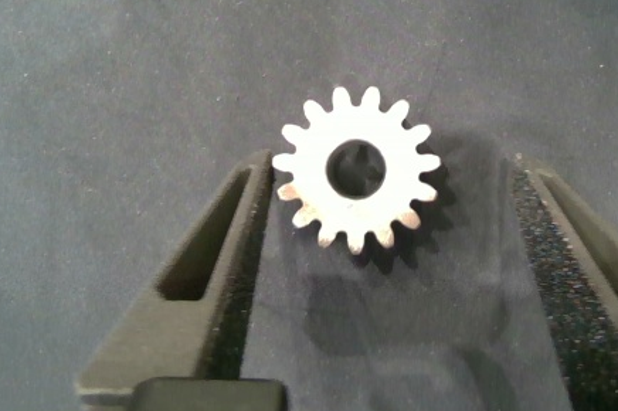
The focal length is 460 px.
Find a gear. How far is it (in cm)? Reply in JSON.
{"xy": [350, 214], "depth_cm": 11.5}
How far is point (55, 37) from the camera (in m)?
0.142
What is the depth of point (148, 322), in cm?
7.2
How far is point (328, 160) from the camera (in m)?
0.116
